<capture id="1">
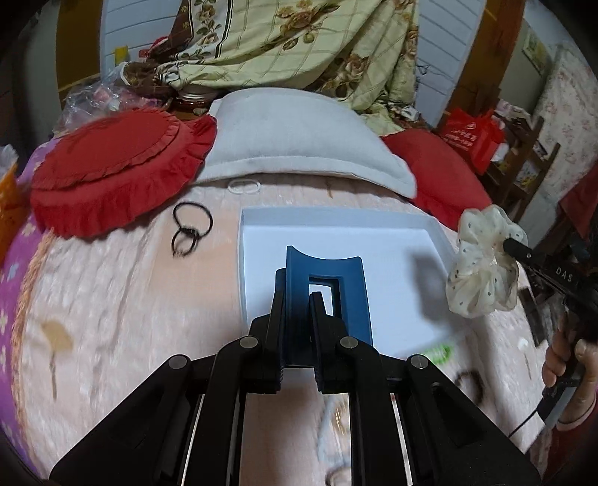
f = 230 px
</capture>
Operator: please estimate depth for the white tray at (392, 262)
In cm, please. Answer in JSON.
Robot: {"estimate_cm": 32.2}
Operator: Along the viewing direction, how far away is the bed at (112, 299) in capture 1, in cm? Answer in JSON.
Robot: {"estimate_cm": 20.4}
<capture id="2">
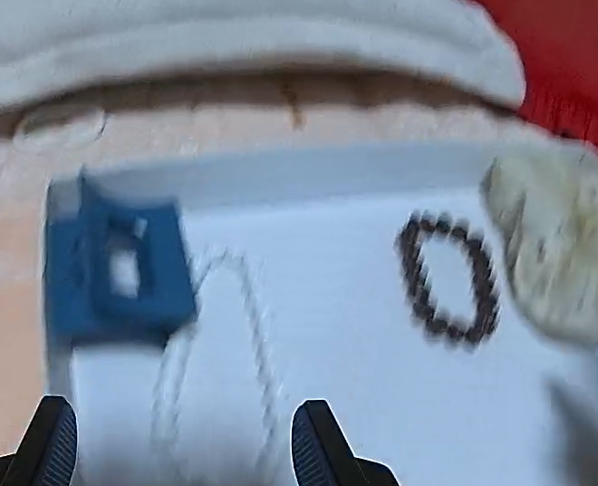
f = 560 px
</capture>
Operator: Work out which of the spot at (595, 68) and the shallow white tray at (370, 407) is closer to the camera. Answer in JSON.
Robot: {"estimate": "shallow white tray at (370, 407)"}
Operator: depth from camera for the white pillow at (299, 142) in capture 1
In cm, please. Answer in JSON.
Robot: {"estimate_cm": 33.9}
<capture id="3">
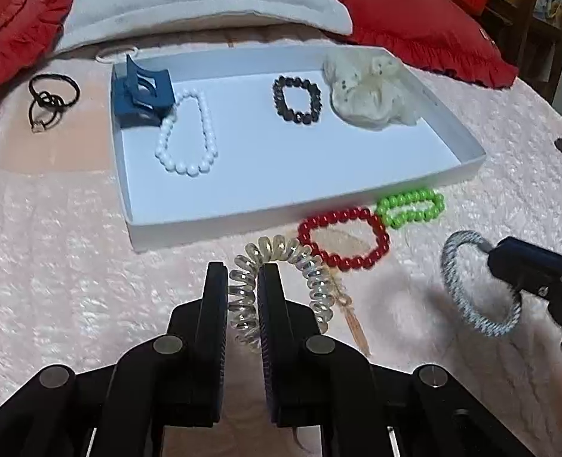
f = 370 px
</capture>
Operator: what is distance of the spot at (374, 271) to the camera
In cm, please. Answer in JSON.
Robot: {"estimate_cm": 26.5}
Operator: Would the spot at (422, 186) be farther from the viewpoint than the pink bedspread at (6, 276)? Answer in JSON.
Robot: {"estimate": true}
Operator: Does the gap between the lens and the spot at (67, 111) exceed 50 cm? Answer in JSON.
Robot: {"estimate": false}
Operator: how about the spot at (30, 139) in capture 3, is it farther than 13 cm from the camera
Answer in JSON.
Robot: {"estimate": true}
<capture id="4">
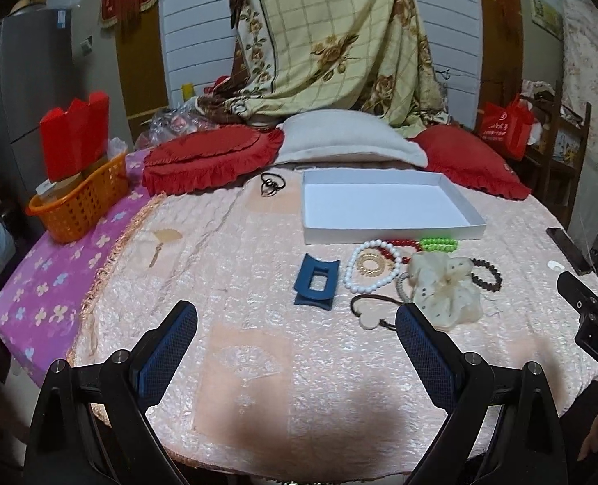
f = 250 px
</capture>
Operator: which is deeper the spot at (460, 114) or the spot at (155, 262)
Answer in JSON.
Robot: {"estimate": "spot at (460, 114)"}
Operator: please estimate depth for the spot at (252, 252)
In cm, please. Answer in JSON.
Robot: {"estimate_cm": 38.4}
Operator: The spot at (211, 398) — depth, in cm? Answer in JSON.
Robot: {"estimate_cm": 21.0}
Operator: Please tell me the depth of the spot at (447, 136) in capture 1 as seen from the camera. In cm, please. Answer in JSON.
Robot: {"estimate_cm": 97.0}
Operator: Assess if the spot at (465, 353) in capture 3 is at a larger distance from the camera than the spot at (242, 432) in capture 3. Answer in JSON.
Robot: {"estimate": true}
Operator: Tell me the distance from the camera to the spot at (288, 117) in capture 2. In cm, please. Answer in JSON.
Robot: {"estimate_cm": 35.2}
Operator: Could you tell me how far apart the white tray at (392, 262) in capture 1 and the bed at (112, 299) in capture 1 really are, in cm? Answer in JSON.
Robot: {"estimate_cm": 38.4}
